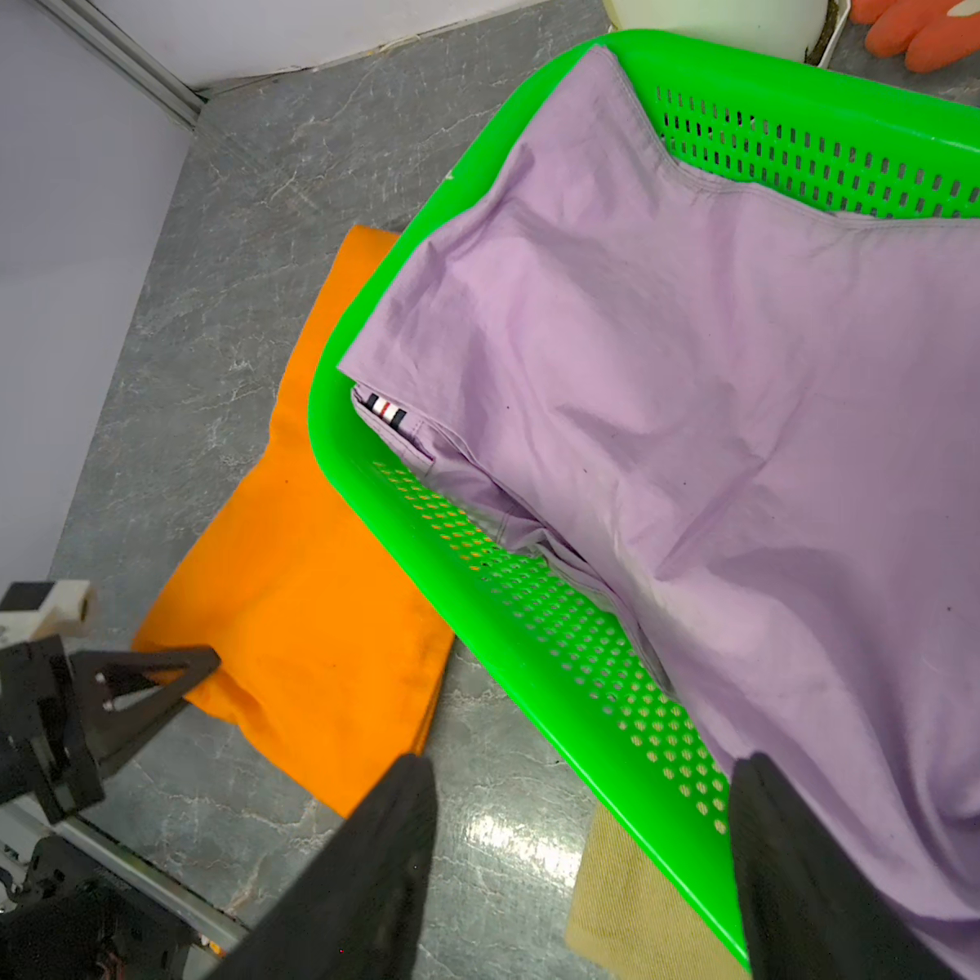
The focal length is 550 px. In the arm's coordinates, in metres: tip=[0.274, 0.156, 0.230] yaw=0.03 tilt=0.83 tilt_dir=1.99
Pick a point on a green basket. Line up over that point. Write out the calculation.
Green basket: at (853, 144)
Spot straight below the gripper: (698, 723)
Offset right in the image ≈ 0.079 m
Offset up in the image ≈ 0.224 m
Image right, in the arm's axes = (cos(yaw), sin(yaw)) = (cos(0.03), sin(0.03)) = (1.000, 0.030)
Image up, in the arm's axes = (-sin(yaw), cos(yaw)) = (-0.030, 1.000)
Move = offset right × image right + offset up × image up = 0.079 × (1.000, 0.030) + 0.224 × (-0.030, 1.000) = (0.072, 0.226) m
New position = tip + move = (0.274, 0.156) + (0.072, 0.226) = (0.346, 0.382) m
Length of the move = √(0.072² + 0.226²) = 0.237 m
Lined up already (within 0.02 m)? 0.237 ≥ 0.02, so no
